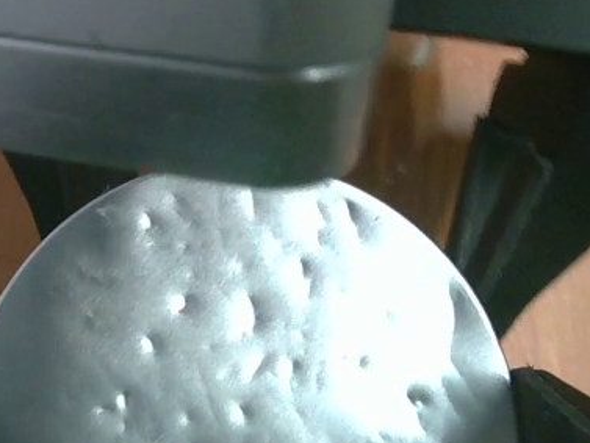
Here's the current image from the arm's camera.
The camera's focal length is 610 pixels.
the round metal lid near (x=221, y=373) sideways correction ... left 3 mm
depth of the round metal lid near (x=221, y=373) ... 93 mm
